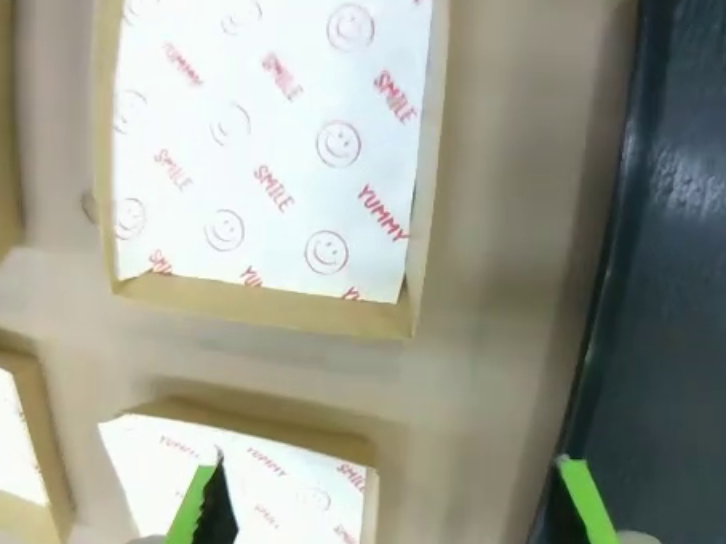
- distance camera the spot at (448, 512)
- About 0.265 m from the camera.
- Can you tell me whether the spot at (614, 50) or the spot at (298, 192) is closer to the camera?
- The spot at (614, 50), it seems.
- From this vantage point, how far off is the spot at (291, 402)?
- Approximately 0.262 m.
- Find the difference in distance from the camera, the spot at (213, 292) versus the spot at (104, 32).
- Depth difference is 0.038 m.
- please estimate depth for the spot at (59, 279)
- 0.270 m or so.
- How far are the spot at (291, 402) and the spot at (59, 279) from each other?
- ~0.135 m
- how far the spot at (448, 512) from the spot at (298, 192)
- I get 0.168 m.
